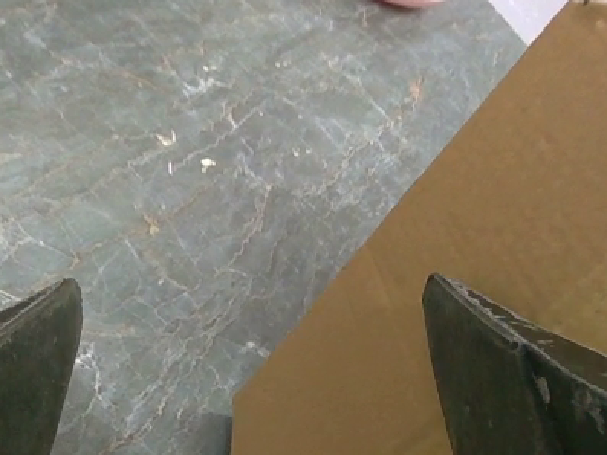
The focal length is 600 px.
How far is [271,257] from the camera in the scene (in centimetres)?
30.4

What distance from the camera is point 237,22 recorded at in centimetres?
40.1

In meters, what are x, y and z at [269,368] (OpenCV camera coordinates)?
(-0.013, 0.053, 0.224)

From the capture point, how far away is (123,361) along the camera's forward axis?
0.232 m

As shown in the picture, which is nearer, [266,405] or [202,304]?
[266,405]

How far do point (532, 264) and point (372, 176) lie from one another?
0.257m

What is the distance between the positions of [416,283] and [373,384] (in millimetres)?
31

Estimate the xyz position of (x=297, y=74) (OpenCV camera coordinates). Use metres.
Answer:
(-0.005, -0.104, 0.405)

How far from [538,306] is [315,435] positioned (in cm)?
8.6

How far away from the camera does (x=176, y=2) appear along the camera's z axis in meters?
0.377

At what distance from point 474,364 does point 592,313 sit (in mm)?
26

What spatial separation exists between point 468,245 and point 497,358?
46 millimetres

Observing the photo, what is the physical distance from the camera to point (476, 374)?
0.120 metres

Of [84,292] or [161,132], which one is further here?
[161,132]

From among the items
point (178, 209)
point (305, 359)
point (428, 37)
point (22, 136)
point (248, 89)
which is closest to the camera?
point (305, 359)

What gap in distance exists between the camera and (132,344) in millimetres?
239

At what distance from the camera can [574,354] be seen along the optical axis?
4.13 inches

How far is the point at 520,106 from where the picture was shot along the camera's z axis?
150 mm

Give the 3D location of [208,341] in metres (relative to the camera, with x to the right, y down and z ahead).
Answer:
(-0.041, 0.049, 0.259)

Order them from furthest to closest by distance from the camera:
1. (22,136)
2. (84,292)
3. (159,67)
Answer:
(159,67) > (22,136) > (84,292)

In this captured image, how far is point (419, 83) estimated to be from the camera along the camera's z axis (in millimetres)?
492

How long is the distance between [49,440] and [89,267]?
0.128 meters

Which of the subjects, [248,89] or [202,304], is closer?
[202,304]
